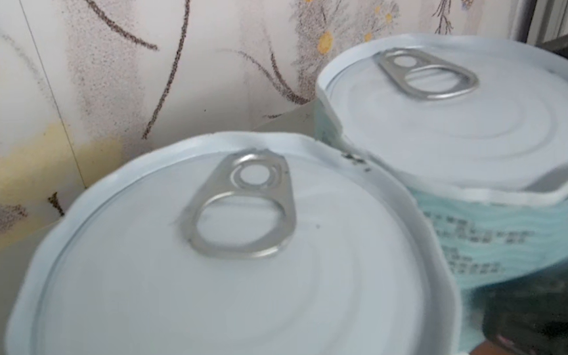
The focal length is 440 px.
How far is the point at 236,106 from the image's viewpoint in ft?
1.173

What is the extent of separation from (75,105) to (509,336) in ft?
0.841

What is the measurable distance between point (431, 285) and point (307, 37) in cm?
32.7

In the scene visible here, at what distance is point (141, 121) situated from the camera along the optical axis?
0.305m

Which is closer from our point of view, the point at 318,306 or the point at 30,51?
the point at 318,306

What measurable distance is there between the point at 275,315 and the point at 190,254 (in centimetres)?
2.0

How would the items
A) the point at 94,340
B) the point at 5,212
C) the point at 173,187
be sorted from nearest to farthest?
the point at 94,340
the point at 173,187
the point at 5,212

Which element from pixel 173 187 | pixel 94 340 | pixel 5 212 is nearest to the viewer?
pixel 94 340

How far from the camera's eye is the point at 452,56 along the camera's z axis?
138 millimetres

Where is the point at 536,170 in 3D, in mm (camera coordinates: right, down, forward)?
(53, -2, 99)

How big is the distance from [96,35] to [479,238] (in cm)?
24.3

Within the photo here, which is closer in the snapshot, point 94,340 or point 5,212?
point 94,340

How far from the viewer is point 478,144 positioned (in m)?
0.106

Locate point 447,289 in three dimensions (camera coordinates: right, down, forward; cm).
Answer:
(2.6, 1.7, 7.6)

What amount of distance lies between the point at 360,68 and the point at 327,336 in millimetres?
84

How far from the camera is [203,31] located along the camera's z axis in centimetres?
30.6

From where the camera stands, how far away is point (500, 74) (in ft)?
0.425

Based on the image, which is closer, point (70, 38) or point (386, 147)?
point (386, 147)

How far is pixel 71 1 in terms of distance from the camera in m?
0.240

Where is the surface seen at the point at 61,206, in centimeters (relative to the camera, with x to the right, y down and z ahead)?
(-15.3, 1.8, 29.3)

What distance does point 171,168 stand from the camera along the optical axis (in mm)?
101

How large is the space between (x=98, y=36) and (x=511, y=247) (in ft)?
0.813

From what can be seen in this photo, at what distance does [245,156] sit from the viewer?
0.339 feet
